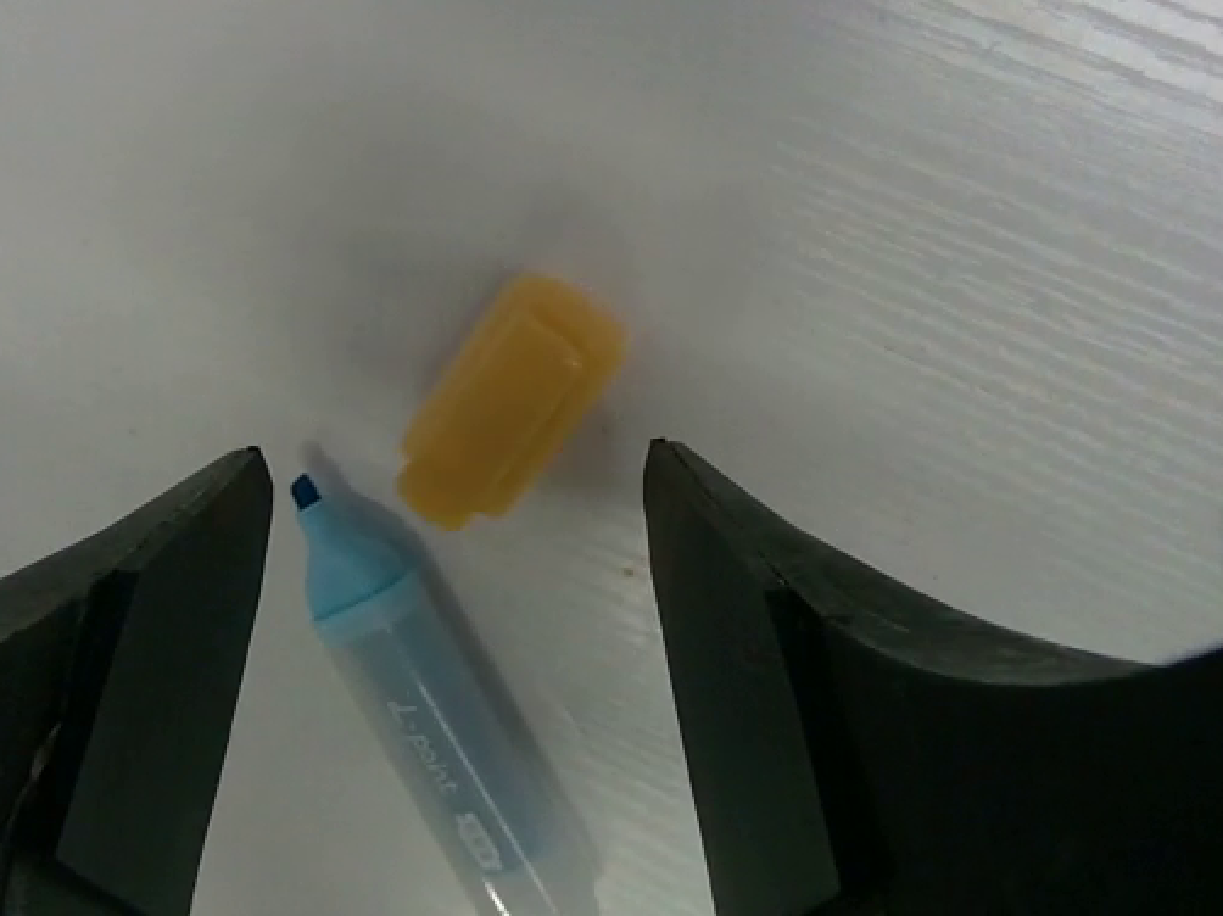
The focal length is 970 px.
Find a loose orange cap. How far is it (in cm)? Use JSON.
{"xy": [510, 395], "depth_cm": 16.3}
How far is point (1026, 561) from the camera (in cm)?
15.9
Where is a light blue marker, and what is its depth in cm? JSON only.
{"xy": [429, 673], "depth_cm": 18.3}
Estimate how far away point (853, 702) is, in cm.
6.4
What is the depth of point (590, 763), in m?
0.188
